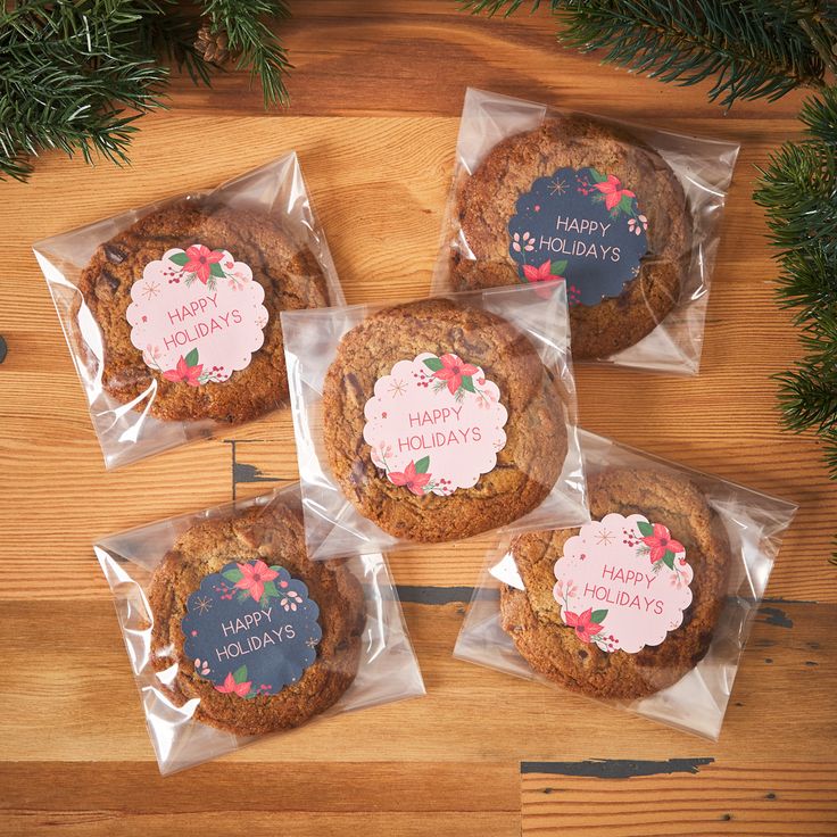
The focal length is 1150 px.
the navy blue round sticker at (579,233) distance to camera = 17.9 inches
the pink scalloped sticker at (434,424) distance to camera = 17.4 inches
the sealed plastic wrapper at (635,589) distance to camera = 18.1 inches
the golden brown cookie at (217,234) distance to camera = 18.0 inches
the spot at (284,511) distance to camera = 18.4 inches
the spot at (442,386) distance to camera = 17.4 inches
